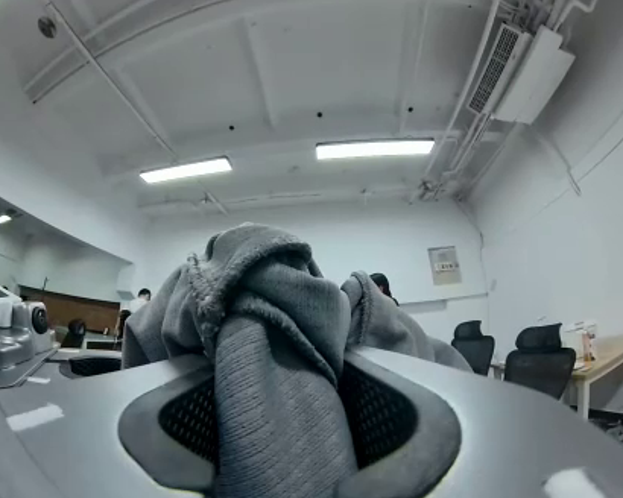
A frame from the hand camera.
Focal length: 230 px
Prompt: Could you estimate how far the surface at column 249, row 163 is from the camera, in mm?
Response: 2905 mm

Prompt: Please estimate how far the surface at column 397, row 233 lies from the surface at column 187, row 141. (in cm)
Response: 315.8 cm

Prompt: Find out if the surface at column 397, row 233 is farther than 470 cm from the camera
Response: No

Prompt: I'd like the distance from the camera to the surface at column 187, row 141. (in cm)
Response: 248.9 cm

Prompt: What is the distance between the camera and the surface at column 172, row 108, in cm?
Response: 201.6 cm

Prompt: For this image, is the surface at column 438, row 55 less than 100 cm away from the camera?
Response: No

